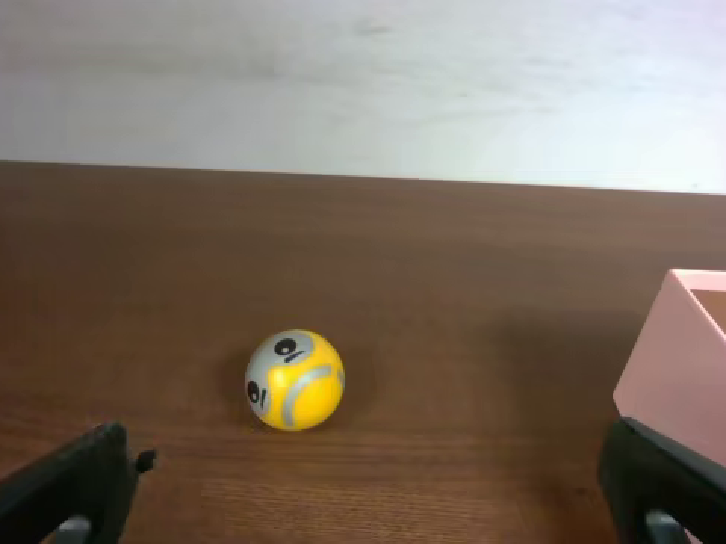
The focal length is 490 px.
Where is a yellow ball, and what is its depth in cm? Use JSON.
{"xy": [295, 370], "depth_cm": 27.4}
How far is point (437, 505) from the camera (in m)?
0.261
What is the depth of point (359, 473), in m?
0.276
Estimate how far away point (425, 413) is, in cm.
31.3
